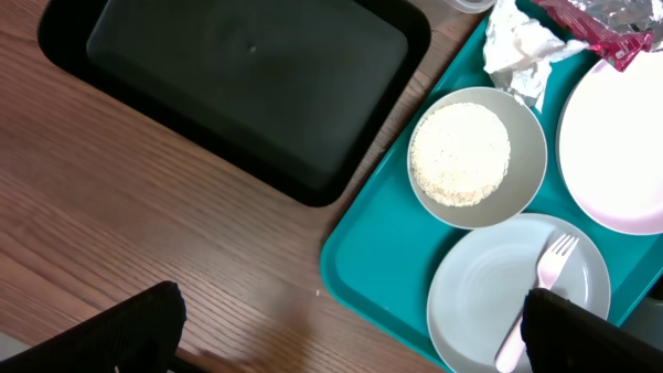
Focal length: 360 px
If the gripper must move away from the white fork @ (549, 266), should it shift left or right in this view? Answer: Left.
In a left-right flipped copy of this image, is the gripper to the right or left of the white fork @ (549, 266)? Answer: Right.
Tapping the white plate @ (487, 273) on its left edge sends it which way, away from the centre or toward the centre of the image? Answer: Away from the centre.
